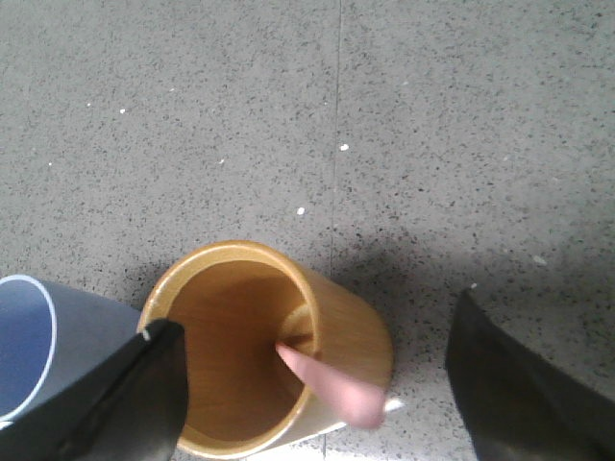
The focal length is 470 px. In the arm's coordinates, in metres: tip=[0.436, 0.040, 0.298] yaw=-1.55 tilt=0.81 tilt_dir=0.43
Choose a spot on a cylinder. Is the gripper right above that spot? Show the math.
Cylinder: pixel (346, 327)
Where the gripper would land: (327, 351)
Offset right in the picture ≈ -0.020 m (measured parallel to the ground, though from here the point appears right of the landing spot)
Offset up in the picture ≈ 0.016 m
Picture right, in the arm's axes = (cos(yaw), sin(yaw)) = (cos(-1.55), sin(-1.55)) = (0.021, -1.000)
Picture up, in the arm's axes = (-sin(yaw), cos(yaw)) = (1.000, 0.021)
Move = offset right × picture right + offset up × picture up = -0.020 × (0.021, -1.000) + 0.016 × (1.000, 0.021) = (0.016, 0.020) m
Target = tip + move = (0.436, 0.040) + (0.016, 0.020) = (0.452, 0.060) m
Length of the move = √(0.016² + 0.020²) = 0.026 m
Lined up (within 0.02 m)? 0.026 ≥ 0.02, so no
